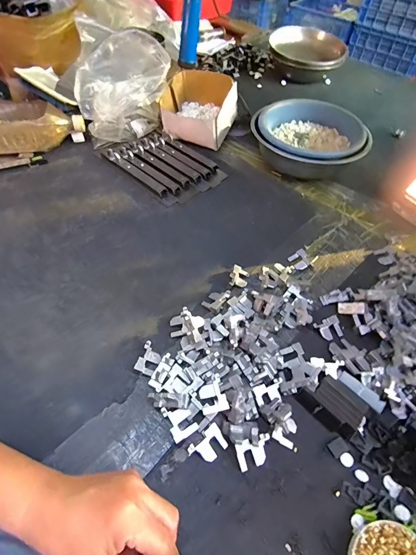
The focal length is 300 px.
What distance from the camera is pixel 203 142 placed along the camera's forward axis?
24.60 inches

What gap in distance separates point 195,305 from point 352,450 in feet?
0.778

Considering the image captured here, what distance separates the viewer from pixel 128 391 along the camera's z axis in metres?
0.332

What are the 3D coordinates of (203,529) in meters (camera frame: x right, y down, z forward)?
(-0.004, 0.221, 0.264)

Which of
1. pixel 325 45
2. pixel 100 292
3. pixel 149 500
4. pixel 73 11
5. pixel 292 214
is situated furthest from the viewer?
pixel 325 45

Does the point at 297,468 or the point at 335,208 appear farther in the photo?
the point at 335,208

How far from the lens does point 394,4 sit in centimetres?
182.0

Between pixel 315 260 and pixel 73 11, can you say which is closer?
pixel 315 260

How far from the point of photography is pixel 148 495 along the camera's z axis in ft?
0.762

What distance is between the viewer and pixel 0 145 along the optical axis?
56.0 centimetres

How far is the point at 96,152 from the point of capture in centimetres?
60.8

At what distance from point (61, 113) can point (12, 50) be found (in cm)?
17.6

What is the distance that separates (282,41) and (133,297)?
0.859m

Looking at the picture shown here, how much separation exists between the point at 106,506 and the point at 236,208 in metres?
0.448

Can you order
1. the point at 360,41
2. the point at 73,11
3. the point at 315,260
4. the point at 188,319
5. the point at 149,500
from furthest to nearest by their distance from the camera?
1. the point at 360,41
2. the point at 73,11
3. the point at 315,260
4. the point at 188,319
5. the point at 149,500

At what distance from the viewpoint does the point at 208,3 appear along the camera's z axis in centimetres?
102.9

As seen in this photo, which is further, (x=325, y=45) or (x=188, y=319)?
(x=325, y=45)

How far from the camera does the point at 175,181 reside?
55.1 centimetres

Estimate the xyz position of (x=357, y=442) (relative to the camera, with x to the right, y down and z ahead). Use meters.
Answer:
(0.154, 0.169, 0.309)

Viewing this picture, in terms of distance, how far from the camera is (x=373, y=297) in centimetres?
40.7

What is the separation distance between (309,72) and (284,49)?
3.86 inches

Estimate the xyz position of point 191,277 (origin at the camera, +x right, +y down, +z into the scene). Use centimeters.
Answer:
(-2.3, 0.0, 43.5)

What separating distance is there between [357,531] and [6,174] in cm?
71.0
